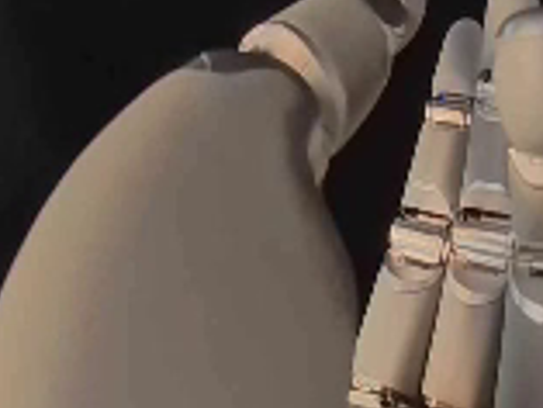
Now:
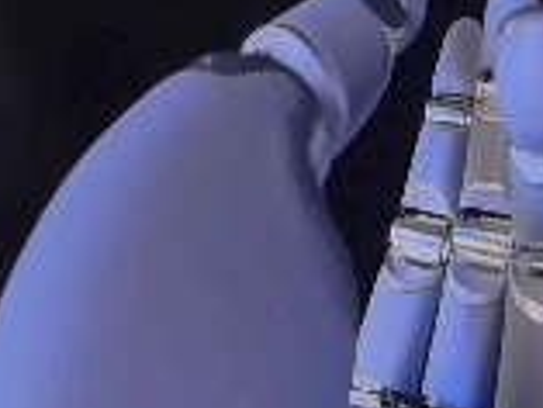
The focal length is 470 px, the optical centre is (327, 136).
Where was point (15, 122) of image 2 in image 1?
[17, 120]
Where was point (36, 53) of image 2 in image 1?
[38, 51]
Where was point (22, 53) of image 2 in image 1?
[24, 51]
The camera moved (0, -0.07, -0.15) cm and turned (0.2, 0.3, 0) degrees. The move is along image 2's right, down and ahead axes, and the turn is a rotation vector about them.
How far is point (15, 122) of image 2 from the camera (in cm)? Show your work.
In image 1: (17, 120)
Lens distortion: too large to triangulate
Depth by eye: about 67.0 cm
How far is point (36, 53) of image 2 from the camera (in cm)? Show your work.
In image 1: (38, 51)
Lens distortion: too large to triangulate
Depth by eye: about 69.9 cm
